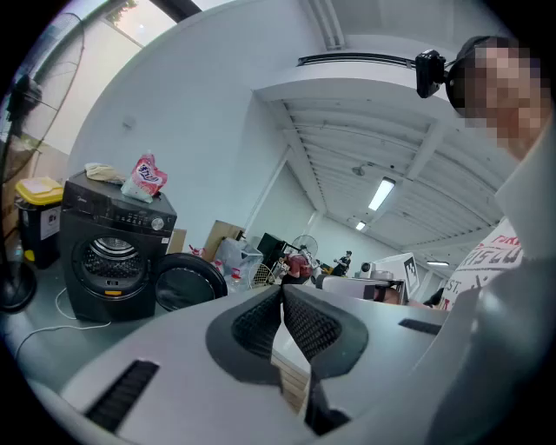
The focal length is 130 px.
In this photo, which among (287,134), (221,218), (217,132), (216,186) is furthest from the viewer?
(287,134)

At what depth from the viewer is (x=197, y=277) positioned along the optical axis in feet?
1.964

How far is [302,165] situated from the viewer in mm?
2732

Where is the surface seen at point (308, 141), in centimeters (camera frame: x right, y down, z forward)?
(53.8, -145.9, 214.1)

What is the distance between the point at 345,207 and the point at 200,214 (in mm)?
4283

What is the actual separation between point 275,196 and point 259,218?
0.605 m

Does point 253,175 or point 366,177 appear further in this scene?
point 366,177

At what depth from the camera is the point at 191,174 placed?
1.178 m

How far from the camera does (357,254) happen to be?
4969mm

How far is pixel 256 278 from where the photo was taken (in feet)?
7.485

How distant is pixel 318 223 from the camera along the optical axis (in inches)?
233.69

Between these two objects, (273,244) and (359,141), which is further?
(273,244)

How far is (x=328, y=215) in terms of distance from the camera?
19.134 feet

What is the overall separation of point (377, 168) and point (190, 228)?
2.846 m

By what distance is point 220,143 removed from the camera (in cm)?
127.8

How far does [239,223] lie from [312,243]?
2.422 m

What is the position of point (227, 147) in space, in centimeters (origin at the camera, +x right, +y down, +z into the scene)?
(-61.3, -87.2, 136.6)
